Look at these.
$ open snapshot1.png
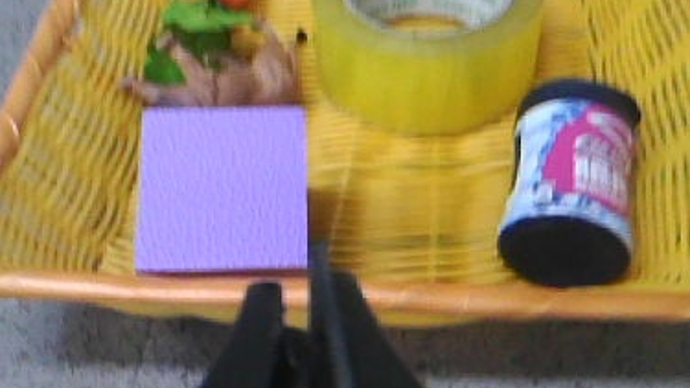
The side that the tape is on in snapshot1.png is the right.
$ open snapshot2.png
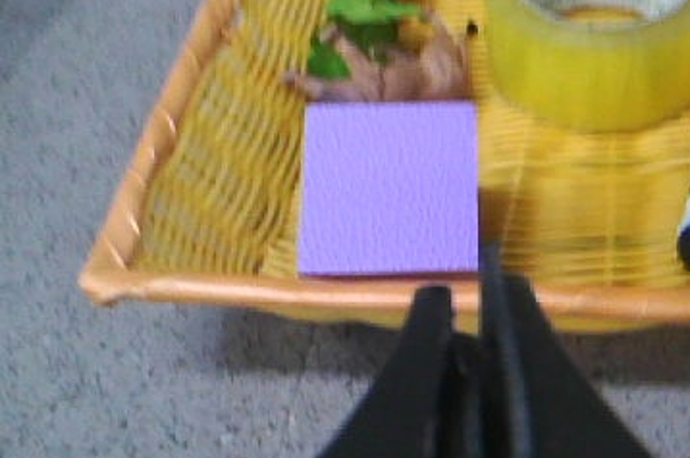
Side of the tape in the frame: right.
